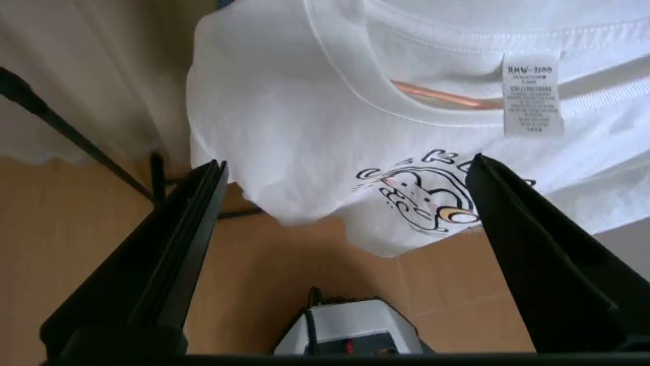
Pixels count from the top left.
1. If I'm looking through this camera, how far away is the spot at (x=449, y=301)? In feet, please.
approximately 4.2 feet
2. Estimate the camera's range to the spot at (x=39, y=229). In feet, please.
approximately 3.8 feet
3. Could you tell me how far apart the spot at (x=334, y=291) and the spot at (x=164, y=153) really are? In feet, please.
approximately 2.8 feet
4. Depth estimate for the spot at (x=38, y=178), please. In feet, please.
approximately 3.9 feet
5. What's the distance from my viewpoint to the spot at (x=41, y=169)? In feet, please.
approximately 4.0 feet
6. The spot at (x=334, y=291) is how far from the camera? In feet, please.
approximately 4.1 feet
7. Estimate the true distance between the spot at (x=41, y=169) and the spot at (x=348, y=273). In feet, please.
approximately 4.0 feet
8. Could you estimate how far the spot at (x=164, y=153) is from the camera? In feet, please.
approximately 4.2 feet
